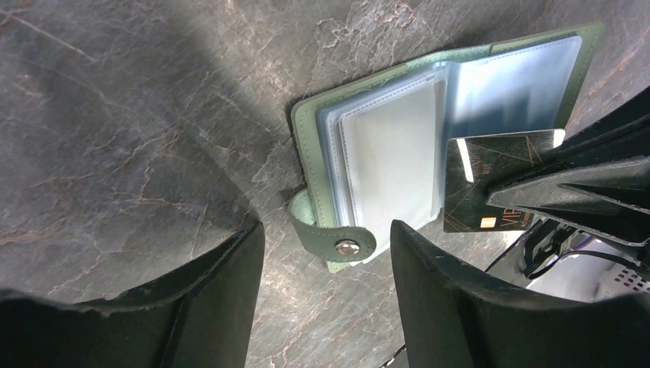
[request] side-to-side offset of the sage-green folding card holder near (344, 245) from fingertips
Use centimeters.
[reply] The left/right gap between the gripper fingers and the sage-green folding card holder near (344, 245) measures 0.7 cm to the right.
[request] Is the small green strap near (319, 238) less than 3.7 cm away from the gripper tips or not?
[reply] yep
[request] Give the straight-line distance between the black card near (486, 159) and the tool tip. Use centimeters.
[reply] The separation between the fingertips and the black card near (486, 159) measures 9.4 cm.
